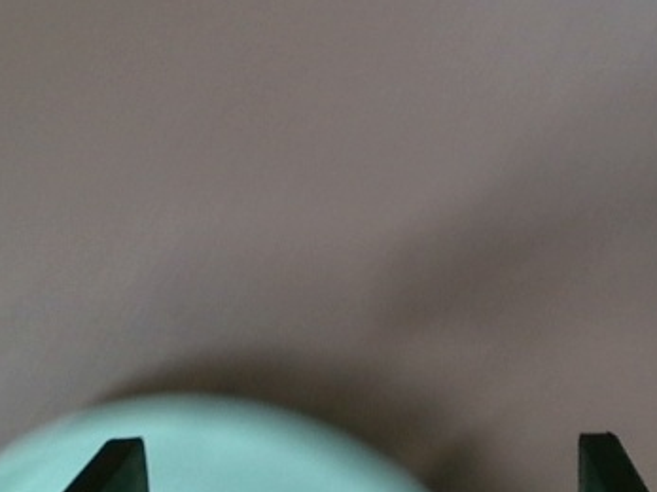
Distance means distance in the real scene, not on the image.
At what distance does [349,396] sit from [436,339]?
0.111 feet

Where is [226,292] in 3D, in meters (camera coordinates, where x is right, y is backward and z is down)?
(-0.032, -0.242, 0.014)

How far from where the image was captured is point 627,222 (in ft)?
0.723

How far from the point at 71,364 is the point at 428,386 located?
0.385ft

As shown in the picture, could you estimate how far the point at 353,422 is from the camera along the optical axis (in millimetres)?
244

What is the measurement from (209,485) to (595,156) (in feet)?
0.522

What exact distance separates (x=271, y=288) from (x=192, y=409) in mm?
47

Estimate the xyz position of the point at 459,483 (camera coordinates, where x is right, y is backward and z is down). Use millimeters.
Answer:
(43, -241, 76)

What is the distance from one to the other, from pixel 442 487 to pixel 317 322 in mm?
67

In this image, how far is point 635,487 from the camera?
12.3 cm

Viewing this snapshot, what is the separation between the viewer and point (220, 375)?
0.815ft

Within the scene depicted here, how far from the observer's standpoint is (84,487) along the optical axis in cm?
13.6

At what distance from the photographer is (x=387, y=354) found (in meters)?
0.238

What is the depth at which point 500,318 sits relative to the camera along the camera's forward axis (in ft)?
0.756

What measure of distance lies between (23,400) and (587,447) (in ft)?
0.629

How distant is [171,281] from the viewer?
9.64 inches

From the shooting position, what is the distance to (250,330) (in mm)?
243

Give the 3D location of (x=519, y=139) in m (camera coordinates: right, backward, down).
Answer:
(0.060, -0.222, -0.033)
